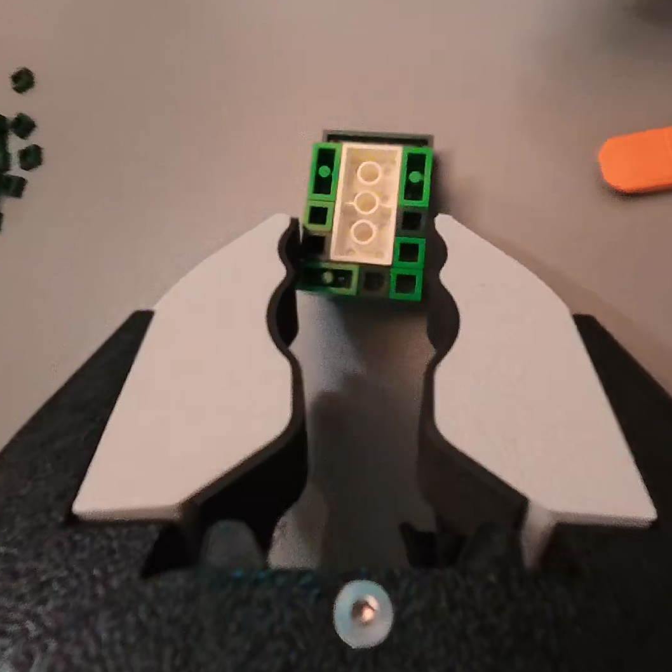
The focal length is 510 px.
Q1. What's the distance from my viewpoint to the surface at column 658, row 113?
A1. 12.7 centimeters

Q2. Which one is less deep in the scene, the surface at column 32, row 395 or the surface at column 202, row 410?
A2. the surface at column 202, row 410

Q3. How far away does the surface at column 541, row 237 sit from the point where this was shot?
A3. 13.4 centimeters

